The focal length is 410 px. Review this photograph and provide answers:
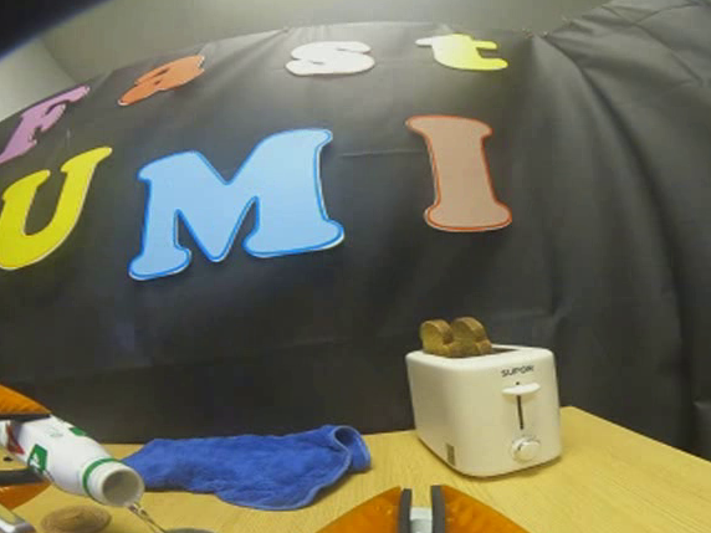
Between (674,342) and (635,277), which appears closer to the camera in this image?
(674,342)

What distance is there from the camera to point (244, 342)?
612 mm

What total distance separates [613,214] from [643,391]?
320 mm

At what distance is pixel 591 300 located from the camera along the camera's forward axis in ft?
1.90

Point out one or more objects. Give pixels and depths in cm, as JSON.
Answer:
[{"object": "white toaster", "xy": [486, 405], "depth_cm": 34.1}, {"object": "round coaster", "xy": [76, 522], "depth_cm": 28.1}, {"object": "blue cloth", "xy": [256, 464], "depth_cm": 44.9}]

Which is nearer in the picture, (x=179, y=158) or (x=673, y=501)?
(x=673, y=501)

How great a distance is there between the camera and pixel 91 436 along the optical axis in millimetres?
613

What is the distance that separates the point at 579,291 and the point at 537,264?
3.38 inches

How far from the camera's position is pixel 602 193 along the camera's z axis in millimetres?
577

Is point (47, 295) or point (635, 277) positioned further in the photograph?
point (47, 295)

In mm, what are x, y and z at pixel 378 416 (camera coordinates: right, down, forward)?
(36, 265, 602)

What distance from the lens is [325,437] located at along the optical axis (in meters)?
0.49

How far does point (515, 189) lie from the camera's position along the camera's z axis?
64.5 centimetres

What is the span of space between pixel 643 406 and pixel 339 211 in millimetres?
582

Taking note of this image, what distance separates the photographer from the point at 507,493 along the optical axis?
0.989ft

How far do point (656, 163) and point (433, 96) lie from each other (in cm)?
39.4

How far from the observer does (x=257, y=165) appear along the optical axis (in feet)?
2.13

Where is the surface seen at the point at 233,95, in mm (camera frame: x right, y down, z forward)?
(-231, -390, 704)
